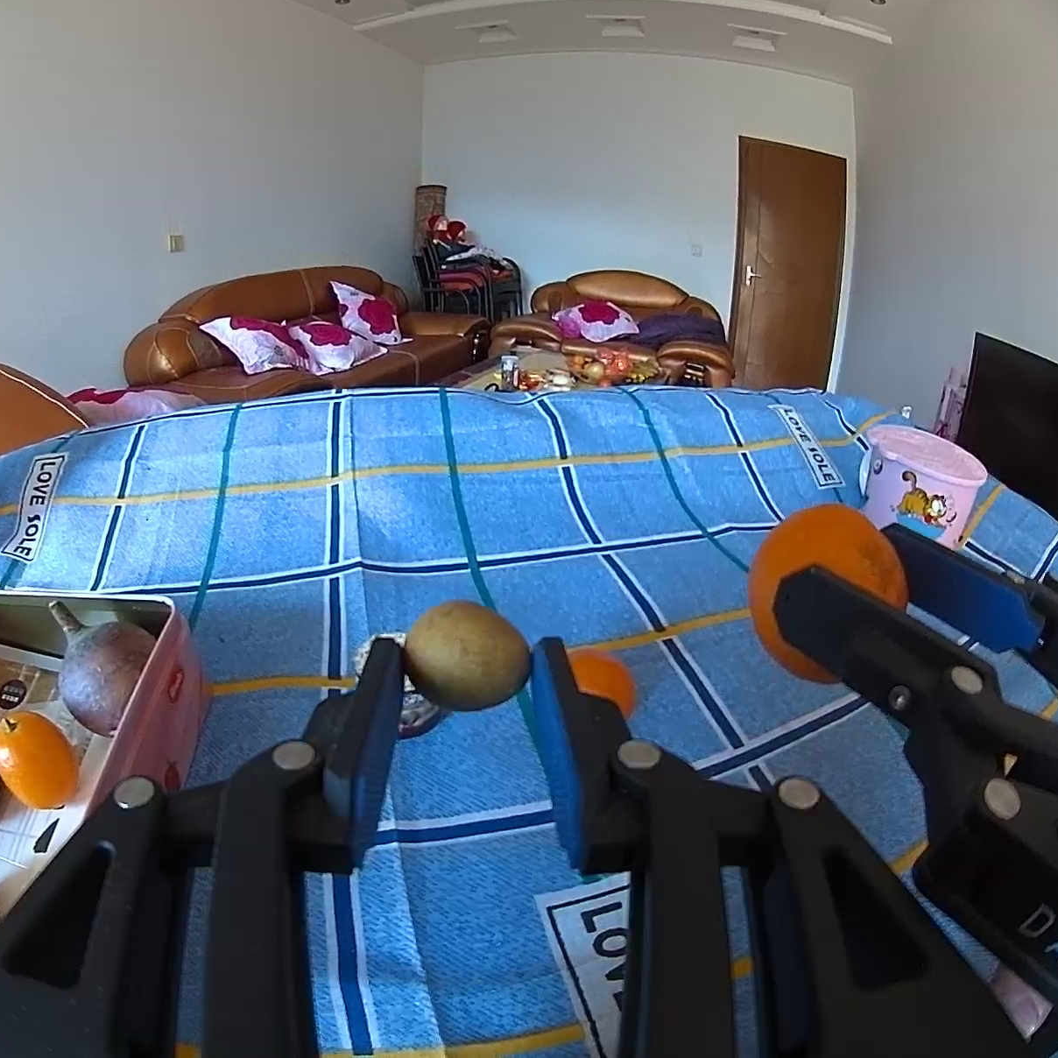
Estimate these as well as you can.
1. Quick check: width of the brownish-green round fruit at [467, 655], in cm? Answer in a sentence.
The brownish-green round fruit at [467, 655] is roughly 2.7 cm across.
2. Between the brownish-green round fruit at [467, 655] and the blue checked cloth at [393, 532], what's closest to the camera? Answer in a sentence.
In the comparison between the brownish-green round fruit at [467, 655] and the blue checked cloth at [393, 532], the closer to the camera is the brownish-green round fruit.
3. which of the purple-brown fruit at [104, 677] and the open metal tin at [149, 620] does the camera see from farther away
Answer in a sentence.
Seen from the camera, of the purple-brown fruit at [104, 677] and the open metal tin at [149, 620] the further one is the open metal tin.
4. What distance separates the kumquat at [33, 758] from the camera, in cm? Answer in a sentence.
The estimated depth of the kumquat at [33, 758] from the camera is 13.0 cm.
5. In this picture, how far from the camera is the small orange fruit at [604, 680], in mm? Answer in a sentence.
The estimated depth of the small orange fruit at [604, 680] from the camera is 188 mm.
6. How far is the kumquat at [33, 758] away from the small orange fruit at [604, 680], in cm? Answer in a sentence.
The small orange fruit at [604, 680] lies at a distance from the kumquat at [33, 758] of about 21.5 cm.
